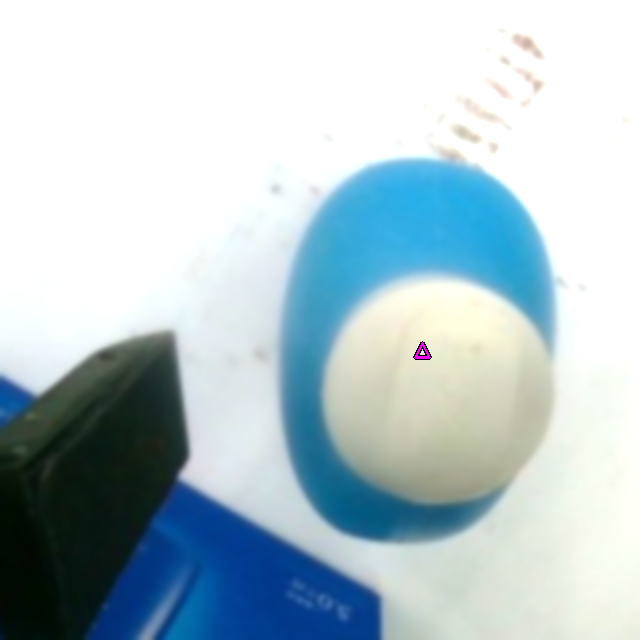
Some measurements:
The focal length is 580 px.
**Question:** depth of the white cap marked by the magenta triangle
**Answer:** 0.073 m

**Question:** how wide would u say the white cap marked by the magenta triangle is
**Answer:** 0.033 m

